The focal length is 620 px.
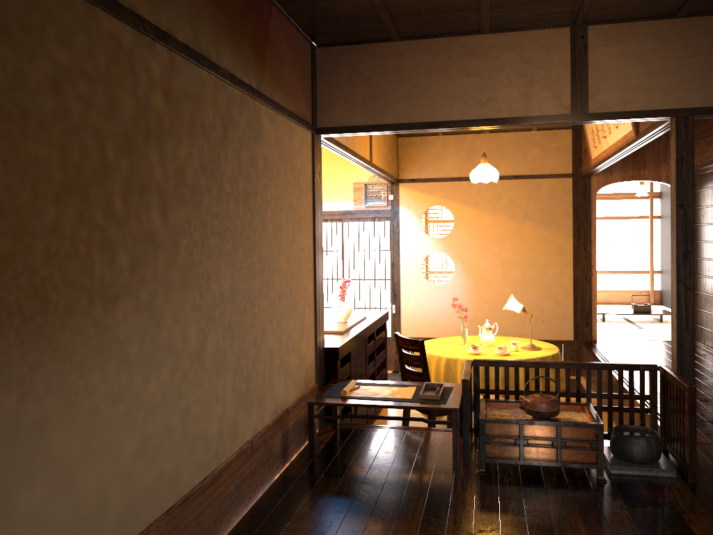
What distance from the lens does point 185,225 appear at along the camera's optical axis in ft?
7.87

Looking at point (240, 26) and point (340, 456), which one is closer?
point (240, 26)

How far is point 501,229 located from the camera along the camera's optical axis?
775 centimetres

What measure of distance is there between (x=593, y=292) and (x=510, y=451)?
469 cm

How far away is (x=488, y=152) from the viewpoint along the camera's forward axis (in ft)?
25.5

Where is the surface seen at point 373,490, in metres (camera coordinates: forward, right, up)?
(3.16, 0.09, -1.23)

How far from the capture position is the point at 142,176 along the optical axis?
210 centimetres

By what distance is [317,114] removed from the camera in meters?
4.21

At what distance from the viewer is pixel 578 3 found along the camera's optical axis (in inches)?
138

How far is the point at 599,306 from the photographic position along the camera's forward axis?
1113cm

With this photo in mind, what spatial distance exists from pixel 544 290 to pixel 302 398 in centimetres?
469

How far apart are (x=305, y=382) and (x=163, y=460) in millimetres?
1749

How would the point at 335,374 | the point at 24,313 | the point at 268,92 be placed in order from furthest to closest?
the point at 335,374 > the point at 268,92 > the point at 24,313

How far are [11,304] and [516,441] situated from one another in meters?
2.65

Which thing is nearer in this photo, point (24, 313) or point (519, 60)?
point (24, 313)

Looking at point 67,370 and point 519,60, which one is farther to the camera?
point 519,60

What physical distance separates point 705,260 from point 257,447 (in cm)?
581

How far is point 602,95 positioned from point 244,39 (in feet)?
7.31

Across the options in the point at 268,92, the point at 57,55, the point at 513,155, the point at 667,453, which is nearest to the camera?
the point at 57,55

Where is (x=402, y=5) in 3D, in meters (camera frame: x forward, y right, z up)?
(3.50, 0.26, 1.38)

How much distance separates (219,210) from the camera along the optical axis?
271 centimetres

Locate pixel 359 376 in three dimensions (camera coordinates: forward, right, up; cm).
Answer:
(509, 3, -105)

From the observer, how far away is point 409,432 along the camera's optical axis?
410 cm
